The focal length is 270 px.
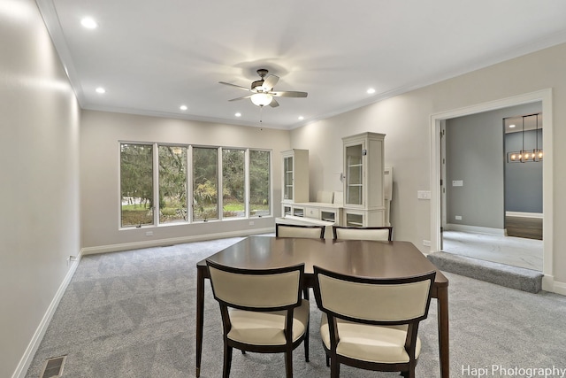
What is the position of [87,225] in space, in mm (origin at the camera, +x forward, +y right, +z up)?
(5242, -3748, -694)

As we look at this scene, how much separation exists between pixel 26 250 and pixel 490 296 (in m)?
4.48

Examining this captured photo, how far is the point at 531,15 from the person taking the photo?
2682 millimetres

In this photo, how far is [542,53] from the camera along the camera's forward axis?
10.5ft

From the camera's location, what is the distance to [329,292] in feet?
4.48

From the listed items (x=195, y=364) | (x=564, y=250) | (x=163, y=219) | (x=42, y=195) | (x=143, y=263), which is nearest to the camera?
(x=195, y=364)

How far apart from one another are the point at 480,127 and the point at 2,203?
7906 mm

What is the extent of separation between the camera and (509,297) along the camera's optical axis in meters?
3.08

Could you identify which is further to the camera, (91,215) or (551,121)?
(91,215)

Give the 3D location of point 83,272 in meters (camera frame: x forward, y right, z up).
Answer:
(4.15, -3.02, -1.26)

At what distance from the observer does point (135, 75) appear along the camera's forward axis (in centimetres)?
400

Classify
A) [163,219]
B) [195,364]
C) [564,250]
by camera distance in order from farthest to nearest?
[163,219], [564,250], [195,364]

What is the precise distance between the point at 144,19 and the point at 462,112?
4.17m

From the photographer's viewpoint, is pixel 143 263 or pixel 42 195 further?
pixel 143 263

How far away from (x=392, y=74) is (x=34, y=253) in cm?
467

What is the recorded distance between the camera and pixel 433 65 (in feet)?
12.4

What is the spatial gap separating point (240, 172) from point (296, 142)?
5.51ft

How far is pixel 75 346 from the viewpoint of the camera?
7.36ft

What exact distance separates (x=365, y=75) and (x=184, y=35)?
2.56 meters

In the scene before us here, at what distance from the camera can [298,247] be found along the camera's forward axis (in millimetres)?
2264

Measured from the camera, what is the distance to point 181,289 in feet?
11.3

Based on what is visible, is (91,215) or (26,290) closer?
(26,290)

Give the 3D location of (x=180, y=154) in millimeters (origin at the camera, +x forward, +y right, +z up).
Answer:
(6254, -2331, 787)
